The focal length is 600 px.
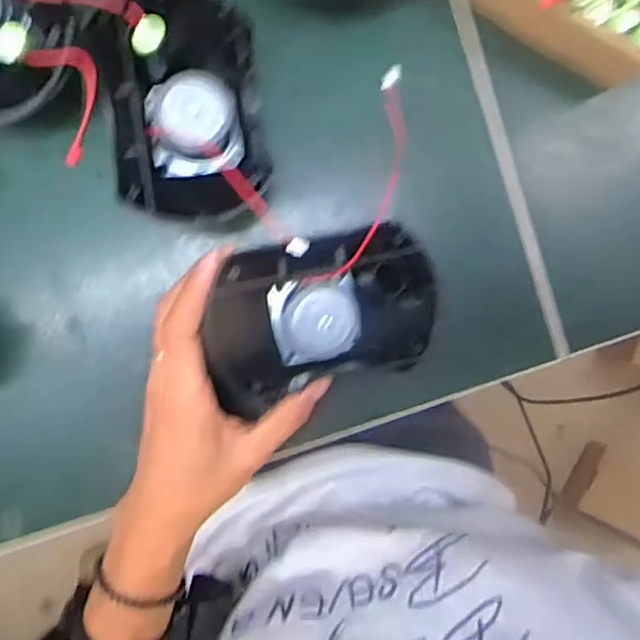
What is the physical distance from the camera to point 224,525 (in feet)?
1.71

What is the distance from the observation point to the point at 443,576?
15.90 inches

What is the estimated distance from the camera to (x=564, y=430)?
45.74 inches

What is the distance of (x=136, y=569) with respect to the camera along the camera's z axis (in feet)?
1.19

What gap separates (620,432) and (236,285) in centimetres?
102.4

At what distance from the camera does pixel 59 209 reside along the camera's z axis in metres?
0.39

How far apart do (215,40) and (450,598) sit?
1.233ft

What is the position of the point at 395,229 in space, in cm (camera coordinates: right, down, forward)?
(4.3, -5.2, 34.7)

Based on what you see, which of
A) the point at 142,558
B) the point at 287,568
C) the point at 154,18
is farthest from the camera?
the point at 287,568

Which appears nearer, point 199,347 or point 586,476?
point 199,347

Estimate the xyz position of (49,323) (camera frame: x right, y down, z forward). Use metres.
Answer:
(-0.181, 0.003, 0.402)

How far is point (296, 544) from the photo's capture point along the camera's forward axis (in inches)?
18.59

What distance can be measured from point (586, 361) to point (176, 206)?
3.241 ft

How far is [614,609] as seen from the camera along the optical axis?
0.33 m

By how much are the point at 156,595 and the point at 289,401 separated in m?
0.14

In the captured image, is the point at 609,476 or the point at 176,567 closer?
the point at 176,567

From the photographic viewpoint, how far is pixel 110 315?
1.319ft

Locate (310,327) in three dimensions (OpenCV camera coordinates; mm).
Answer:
(-6, 4, 358)

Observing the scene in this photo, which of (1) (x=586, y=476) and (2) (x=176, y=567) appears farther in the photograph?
(1) (x=586, y=476)

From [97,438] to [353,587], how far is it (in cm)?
21.0

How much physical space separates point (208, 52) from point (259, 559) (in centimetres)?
38.7

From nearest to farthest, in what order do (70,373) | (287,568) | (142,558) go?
(142,558)
(70,373)
(287,568)

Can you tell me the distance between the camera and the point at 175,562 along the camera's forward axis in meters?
0.37
